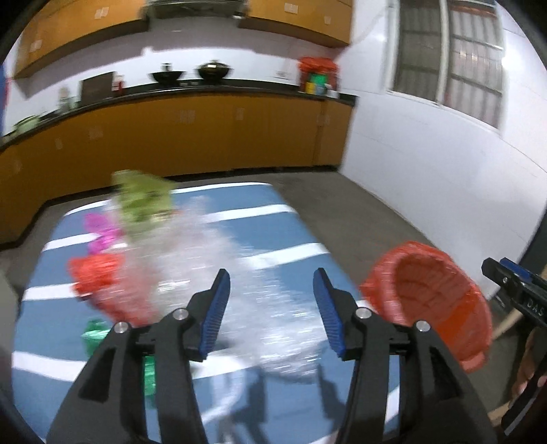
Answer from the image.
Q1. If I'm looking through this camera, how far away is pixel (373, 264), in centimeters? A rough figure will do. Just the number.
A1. 104

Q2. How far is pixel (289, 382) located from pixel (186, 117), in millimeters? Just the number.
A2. 1623

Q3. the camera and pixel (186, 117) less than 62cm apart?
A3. Nope.

